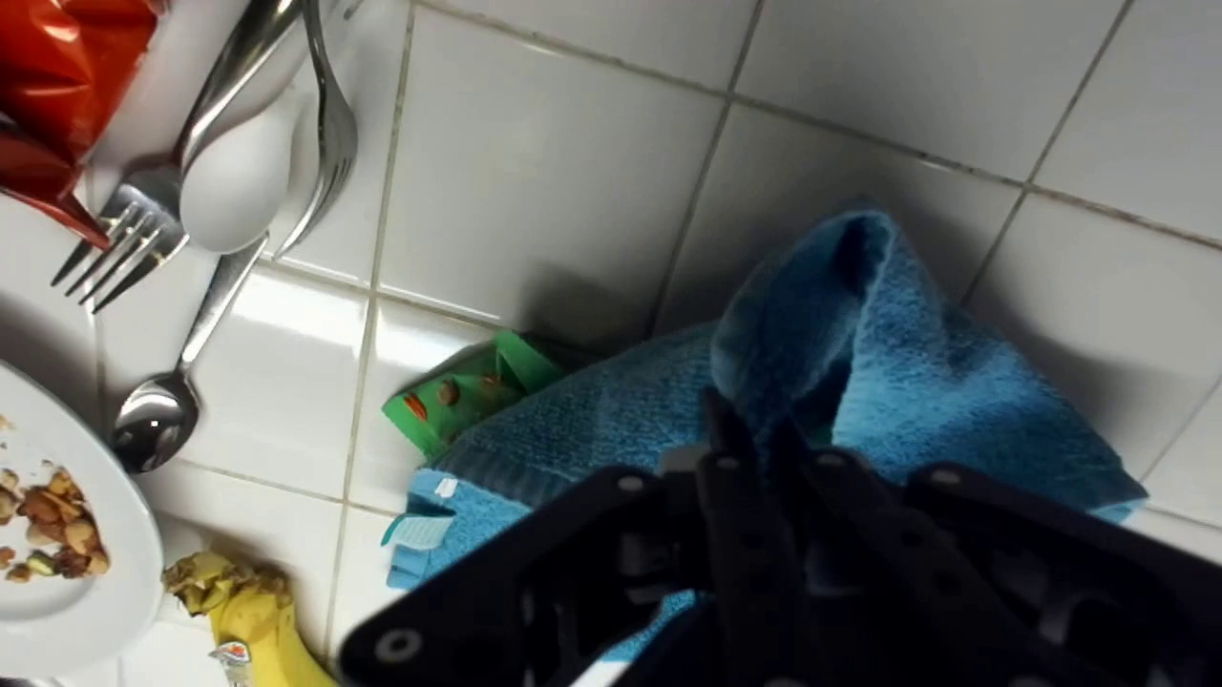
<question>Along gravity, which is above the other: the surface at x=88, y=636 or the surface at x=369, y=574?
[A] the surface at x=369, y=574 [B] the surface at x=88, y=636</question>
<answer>B</answer>
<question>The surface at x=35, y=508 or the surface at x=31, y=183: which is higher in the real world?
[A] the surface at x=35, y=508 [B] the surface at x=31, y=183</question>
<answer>B</answer>
